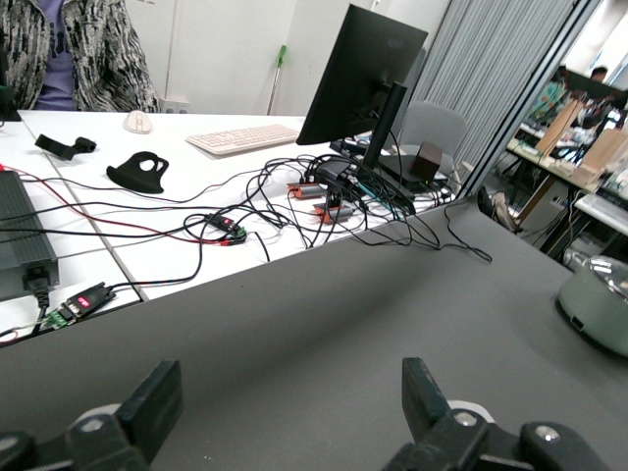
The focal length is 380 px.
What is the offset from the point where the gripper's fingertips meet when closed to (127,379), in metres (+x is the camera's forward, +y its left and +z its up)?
(0.310, 0.228, -0.113)

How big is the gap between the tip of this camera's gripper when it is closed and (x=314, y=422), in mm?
391

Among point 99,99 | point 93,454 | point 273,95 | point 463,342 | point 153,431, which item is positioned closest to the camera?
point 93,454

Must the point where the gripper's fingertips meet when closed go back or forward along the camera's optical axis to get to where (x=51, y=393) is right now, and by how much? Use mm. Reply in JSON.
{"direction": "forward", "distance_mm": 268}

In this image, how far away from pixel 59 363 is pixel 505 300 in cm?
90.7

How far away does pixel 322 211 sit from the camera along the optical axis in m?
0.96

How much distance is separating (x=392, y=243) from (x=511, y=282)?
1.146 ft

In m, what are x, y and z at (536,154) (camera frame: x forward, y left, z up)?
(2.503, -1.453, 0.565)

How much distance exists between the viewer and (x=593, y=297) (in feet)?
2.92

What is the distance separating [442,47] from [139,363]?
8.315 feet

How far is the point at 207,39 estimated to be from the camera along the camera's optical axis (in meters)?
2.18

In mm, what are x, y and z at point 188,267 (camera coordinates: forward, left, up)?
(675, 228, -49)

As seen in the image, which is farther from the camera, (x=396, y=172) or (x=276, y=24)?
(x=276, y=24)

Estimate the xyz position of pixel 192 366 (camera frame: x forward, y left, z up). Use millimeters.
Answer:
(518, 170, -174)

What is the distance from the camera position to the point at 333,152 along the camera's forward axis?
1.37 m

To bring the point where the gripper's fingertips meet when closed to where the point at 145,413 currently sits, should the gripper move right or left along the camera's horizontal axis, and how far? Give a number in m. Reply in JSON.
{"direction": "left", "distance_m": 0.044}

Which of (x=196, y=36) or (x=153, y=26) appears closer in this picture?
(x=153, y=26)

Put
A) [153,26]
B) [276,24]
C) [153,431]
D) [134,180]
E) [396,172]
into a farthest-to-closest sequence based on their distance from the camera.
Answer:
[276,24]
[153,26]
[396,172]
[134,180]
[153,431]

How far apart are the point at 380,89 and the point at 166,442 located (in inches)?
37.73

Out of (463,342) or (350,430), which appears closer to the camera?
(350,430)

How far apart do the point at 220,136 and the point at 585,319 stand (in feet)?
3.54

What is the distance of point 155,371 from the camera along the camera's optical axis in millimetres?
138

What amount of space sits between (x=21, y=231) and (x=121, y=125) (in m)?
0.57

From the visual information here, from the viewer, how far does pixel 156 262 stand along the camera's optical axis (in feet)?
2.16

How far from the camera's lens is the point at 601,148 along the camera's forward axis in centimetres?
225.3

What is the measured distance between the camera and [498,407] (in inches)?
25.17

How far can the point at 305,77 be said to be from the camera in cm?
252.3
